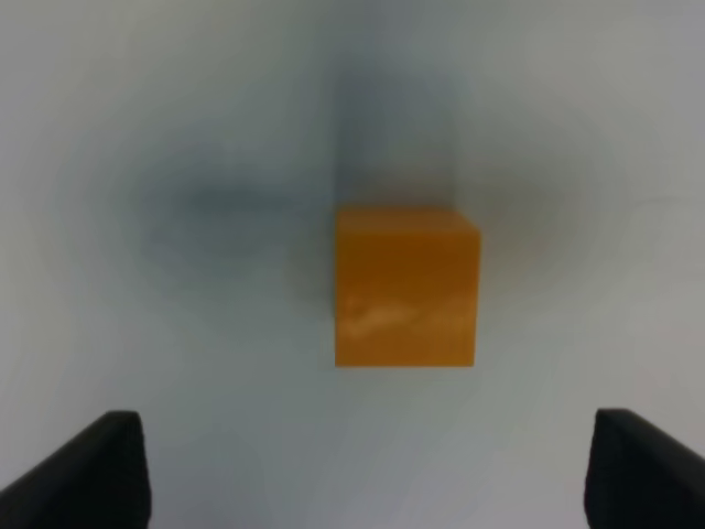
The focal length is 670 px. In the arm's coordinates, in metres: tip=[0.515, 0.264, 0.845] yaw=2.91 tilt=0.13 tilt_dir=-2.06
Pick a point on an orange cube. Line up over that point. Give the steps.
Orange cube: pixel (407, 287)
Where the gripper would land: (361, 316)
Gap right in the image ≈ 0.012 m
Gap up in the image ≈ 0.008 m
Image right, in the arm's axes = (cos(yaw), sin(yaw)) = (cos(2.91), sin(2.91)) = (-0.973, 0.230)
Image up, in the arm's axes = (-sin(yaw), cos(yaw)) = (-0.230, -0.973)
Move = gap right · image right + gap up · image up = 0.012 · (-0.973, 0.230) + 0.008 · (-0.230, -0.973) = (-0.014, -0.005) m
Goal = tip + move = (0.515, 0.264) + (-0.014, -0.005) = (0.501, 0.259) m
Distance to move = √((-0.014)² + (-0.005)²) = 0.015 m
Lined up already (within 0.02 m)? 0.015 < 0.02, so yes
